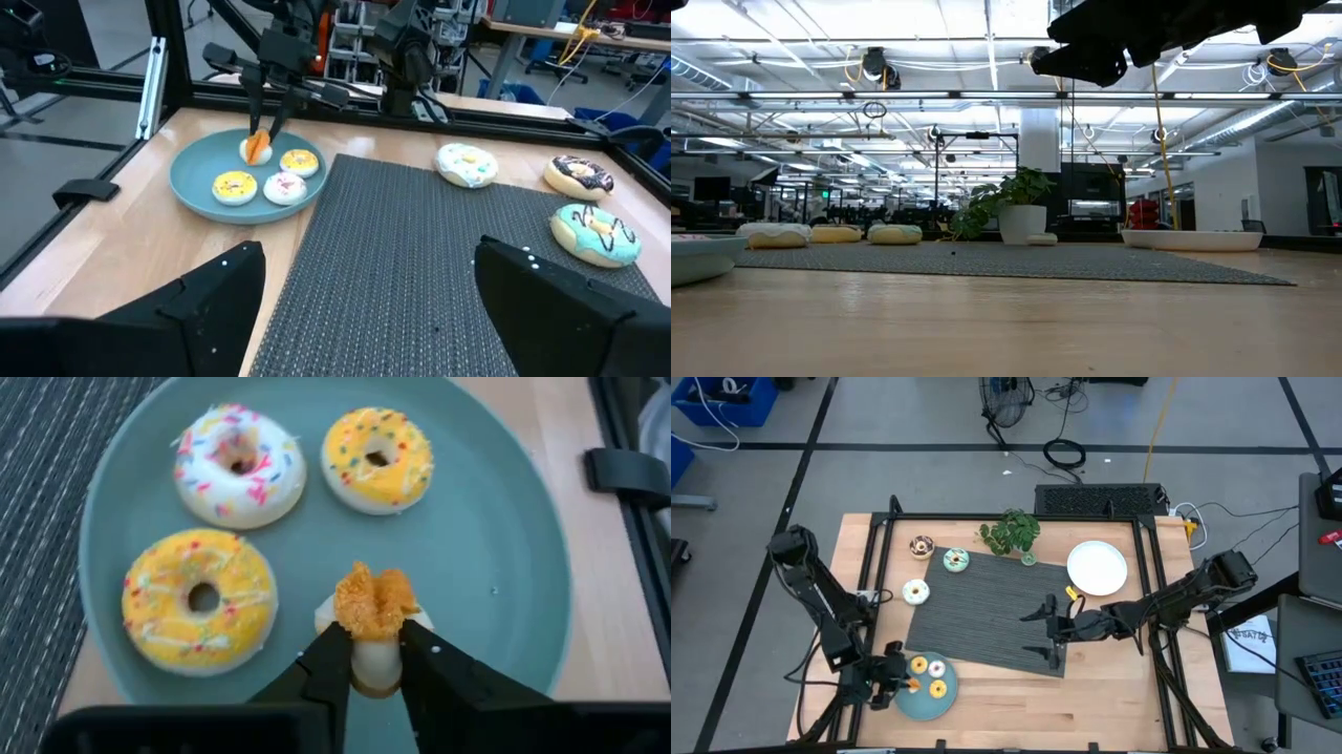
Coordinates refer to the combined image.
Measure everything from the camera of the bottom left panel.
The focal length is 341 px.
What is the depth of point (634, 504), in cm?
20.1
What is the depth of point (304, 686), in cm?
6.3
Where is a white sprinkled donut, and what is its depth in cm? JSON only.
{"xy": [240, 463], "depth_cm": 13.3}
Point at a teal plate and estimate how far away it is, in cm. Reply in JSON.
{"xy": [504, 576], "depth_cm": 14.8}
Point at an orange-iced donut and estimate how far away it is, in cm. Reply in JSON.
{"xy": [374, 603], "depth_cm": 10.4}
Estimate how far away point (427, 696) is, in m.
0.077
